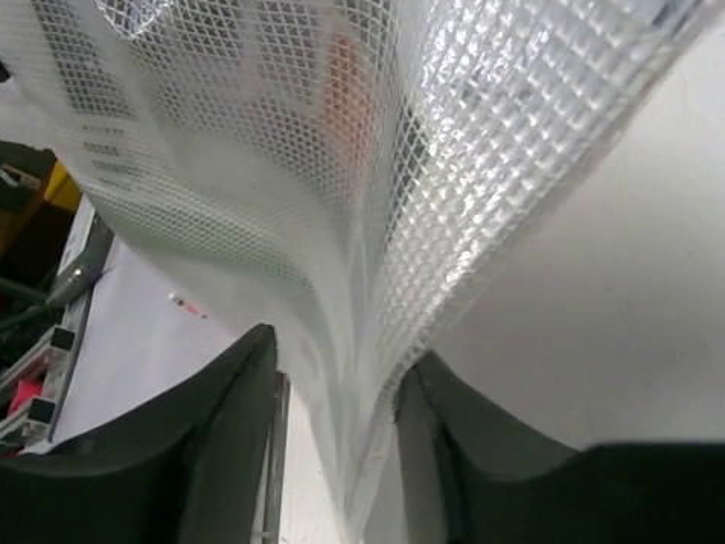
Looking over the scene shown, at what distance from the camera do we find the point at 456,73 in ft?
0.348

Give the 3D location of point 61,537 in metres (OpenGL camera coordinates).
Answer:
(-0.026, -0.023, -0.050)

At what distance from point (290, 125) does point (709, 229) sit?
0.171 metres

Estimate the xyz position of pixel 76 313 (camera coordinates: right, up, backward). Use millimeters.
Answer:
(-443, -64, -919)

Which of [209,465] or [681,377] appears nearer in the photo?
[209,465]

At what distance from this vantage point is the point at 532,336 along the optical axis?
0.915 feet

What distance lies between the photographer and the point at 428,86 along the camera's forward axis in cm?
11.0

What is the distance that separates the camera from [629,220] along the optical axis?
264 mm

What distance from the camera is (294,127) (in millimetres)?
184

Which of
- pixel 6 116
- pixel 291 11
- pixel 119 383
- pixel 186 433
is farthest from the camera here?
pixel 119 383

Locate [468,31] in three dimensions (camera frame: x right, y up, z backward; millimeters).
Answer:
(18, 42, -103)

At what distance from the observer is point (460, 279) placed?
0.367 feet

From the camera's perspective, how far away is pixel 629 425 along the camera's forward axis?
229mm

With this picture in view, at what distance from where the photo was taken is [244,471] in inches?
4.39

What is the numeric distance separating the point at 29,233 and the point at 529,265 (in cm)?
466.9

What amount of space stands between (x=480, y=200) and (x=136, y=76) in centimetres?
13.4

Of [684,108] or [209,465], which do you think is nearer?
[209,465]

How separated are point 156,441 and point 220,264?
15.7 centimetres

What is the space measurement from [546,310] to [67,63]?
219 millimetres

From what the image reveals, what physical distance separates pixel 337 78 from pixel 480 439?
11.7 centimetres

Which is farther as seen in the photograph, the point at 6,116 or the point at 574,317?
the point at 6,116

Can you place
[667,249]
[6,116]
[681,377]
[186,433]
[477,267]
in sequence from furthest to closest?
1. [6,116]
2. [667,249]
3. [681,377]
4. [477,267]
5. [186,433]

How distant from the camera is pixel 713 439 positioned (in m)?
0.206
